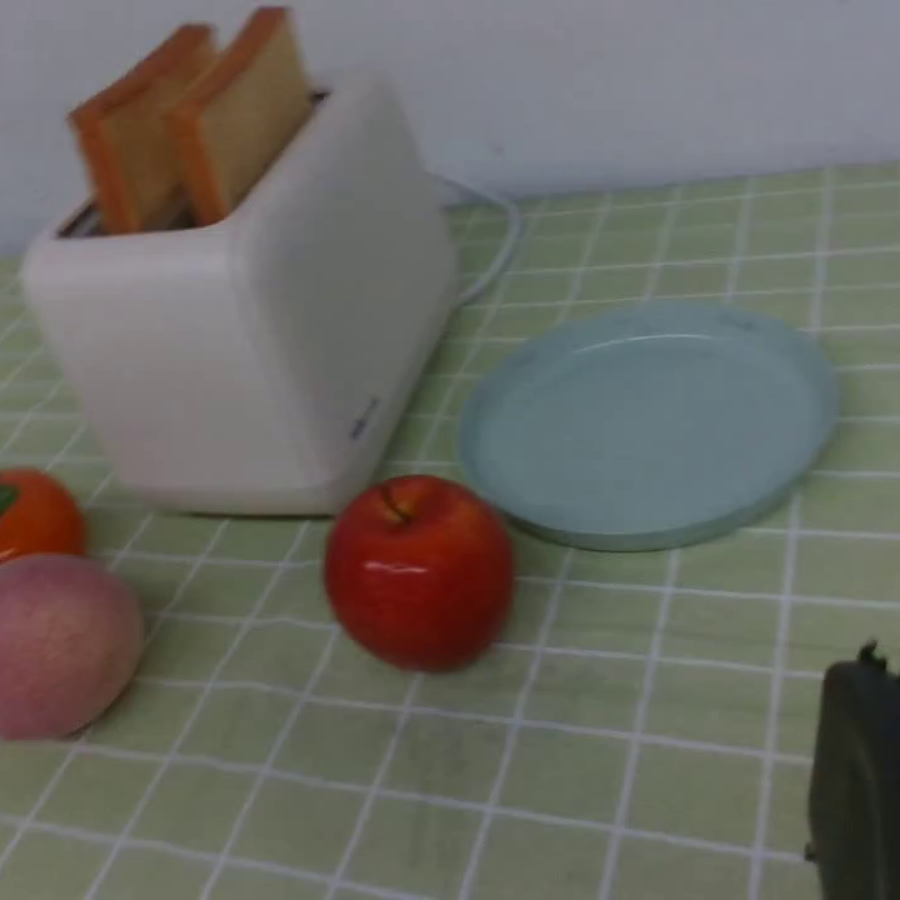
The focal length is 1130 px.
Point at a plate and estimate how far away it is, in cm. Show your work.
Position in the image: (649, 423)
Edge pixels: (464, 473), (836, 383)
Apparent size = sqrt((836 - 464)^2 + (473 - 383)^2) = 383 px
True size: about 18.5 cm
Distance from the camera = focal length * true size / apparent size = 1130 * 18.5 / 383 = 54.6 cm
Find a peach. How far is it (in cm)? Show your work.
Position in the image: (49, 626)
Edge pixels: (50, 554), (50, 738)
Apparent size = 738 - 554 = 184 px
True size: about 7.8 cm
Distance from the camera = focal length * true size / apparent size = 1130 * 7.8 / 184 = 47.9 cm
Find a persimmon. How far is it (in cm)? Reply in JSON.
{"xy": [4, 516], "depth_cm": 55.4}
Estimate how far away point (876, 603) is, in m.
0.455
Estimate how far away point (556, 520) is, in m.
0.524
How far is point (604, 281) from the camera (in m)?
0.702
